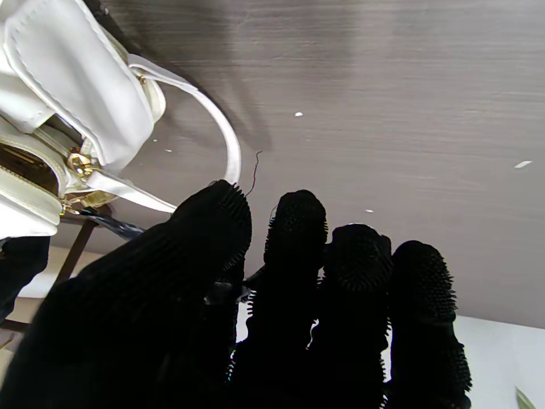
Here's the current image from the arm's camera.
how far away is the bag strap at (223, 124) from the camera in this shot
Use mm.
217 mm
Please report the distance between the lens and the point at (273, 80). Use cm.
18.1 cm
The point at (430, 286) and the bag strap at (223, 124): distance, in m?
0.165 m
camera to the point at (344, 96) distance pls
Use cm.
18.2 cm
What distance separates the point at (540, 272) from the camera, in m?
0.334 m
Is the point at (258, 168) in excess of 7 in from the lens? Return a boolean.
True
